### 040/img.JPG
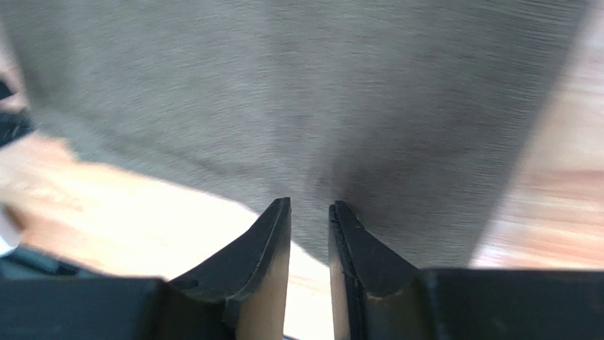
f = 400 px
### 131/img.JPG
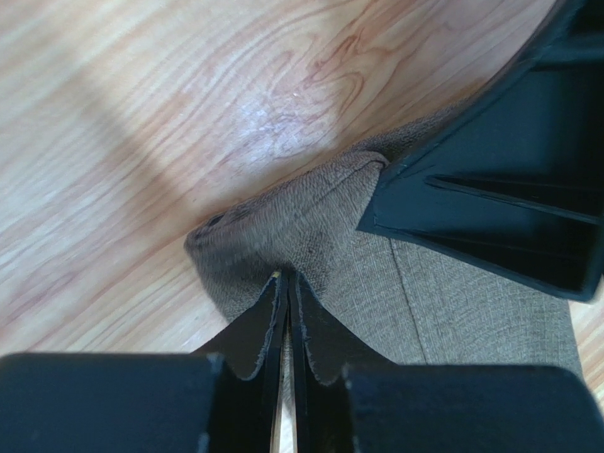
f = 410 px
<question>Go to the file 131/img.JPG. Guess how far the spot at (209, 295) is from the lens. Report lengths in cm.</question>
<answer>15.5 cm</answer>
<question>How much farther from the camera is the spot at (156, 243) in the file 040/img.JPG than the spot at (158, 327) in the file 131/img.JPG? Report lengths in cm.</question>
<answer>11.3 cm</answer>
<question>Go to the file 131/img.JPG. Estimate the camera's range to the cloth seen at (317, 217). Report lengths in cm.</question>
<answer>14.7 cm</answer>
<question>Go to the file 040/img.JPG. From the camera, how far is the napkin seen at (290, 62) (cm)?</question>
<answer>15.1 cm</answer>
